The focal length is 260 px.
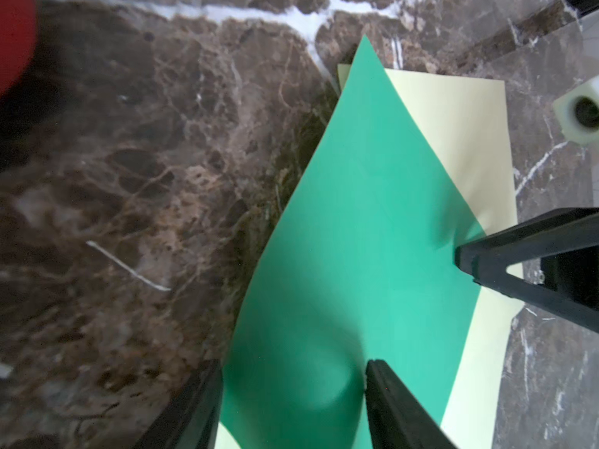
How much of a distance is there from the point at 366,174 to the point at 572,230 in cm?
10.9

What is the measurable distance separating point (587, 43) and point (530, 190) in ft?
1.123

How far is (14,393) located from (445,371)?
0.214 meters

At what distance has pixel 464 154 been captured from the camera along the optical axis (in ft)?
0.650

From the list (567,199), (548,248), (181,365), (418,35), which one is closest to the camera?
(181,365)

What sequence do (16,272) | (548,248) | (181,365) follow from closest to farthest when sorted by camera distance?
(16,272), (181,365), (548,248)

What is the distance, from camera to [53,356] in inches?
2.85

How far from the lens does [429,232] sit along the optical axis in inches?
6.56

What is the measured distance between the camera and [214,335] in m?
0.097

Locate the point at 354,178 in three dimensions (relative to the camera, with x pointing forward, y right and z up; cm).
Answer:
(13.4, 2.8, 2.2)

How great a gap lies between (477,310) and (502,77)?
0.633ft

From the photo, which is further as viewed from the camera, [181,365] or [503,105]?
[503,105]

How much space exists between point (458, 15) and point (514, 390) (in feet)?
1.002

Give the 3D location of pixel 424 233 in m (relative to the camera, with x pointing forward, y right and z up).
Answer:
(0.164, 0.078, -0.006)

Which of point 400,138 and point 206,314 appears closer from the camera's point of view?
point 206,314

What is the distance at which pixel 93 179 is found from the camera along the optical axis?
0.078 m

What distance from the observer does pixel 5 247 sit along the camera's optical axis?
2.64 inches

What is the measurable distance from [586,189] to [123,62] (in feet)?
1.826

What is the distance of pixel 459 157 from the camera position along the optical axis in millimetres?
194

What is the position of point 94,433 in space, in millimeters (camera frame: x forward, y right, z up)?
(77, -63, -60)

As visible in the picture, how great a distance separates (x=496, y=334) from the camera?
22.5 centimetres

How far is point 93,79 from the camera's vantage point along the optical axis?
7.8cm

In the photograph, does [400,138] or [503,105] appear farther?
[503,105]
